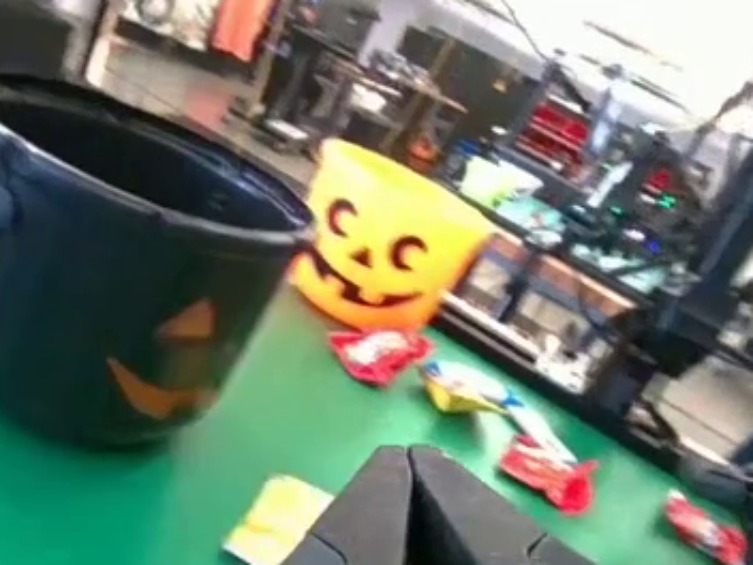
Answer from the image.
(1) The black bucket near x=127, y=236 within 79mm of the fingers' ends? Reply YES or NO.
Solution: NO
